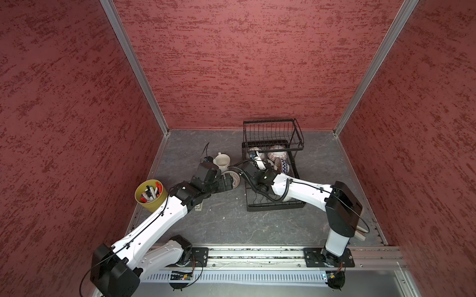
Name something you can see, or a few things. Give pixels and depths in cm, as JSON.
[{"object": "aluminium front rail", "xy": [364, 258], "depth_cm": 76.6}]
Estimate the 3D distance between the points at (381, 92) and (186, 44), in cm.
97.3
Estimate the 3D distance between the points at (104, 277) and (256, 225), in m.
0.577
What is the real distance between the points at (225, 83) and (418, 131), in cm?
88.3
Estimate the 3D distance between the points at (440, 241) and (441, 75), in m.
0.569
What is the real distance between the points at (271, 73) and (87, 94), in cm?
79.5
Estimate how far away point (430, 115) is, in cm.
65.2
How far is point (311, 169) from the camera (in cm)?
104.9
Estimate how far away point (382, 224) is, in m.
0.874
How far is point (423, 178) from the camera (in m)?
0.674
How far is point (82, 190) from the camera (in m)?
0.626
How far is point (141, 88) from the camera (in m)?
0.994
